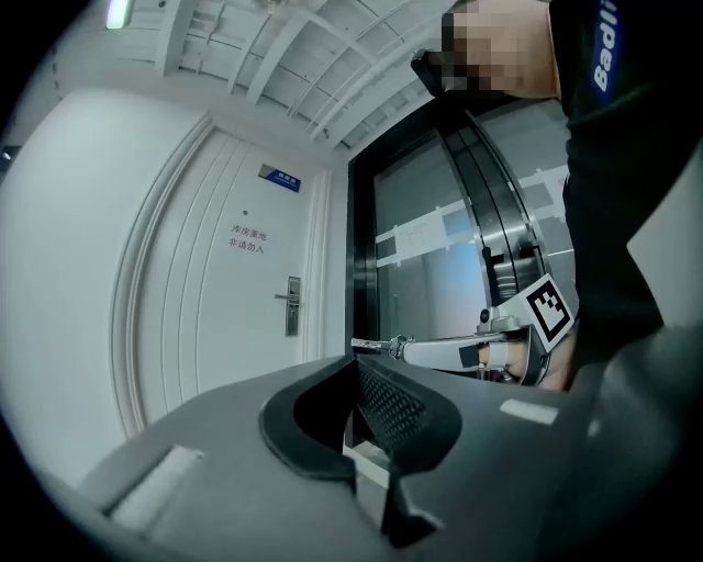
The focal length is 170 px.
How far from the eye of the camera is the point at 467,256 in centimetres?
74.7

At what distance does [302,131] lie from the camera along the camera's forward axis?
3.957 feet

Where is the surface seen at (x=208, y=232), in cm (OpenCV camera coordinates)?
(-75.1, -23.7, 67.3)

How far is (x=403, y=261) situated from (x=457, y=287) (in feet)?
1.24

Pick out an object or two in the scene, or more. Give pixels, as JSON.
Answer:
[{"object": "key", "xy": [370, 344]}]

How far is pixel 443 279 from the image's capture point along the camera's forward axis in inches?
32.63

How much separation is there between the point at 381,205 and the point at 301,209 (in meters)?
0.64

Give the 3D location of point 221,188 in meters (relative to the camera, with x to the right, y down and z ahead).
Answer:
(-0.763, -0.518, 0.730)

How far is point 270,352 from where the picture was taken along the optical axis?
79.5 cm

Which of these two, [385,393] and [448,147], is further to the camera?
[448,147]

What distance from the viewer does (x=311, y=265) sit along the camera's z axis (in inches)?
40.87

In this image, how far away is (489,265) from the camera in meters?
0.59

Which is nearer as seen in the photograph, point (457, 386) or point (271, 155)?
point (457, 386)

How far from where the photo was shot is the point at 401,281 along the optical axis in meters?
1.03

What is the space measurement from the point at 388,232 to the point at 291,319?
0.89 m

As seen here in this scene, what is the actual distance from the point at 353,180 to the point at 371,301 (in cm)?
110.3

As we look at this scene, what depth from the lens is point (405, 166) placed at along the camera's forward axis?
1.16 metres

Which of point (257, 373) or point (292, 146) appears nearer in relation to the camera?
point (257, 373)
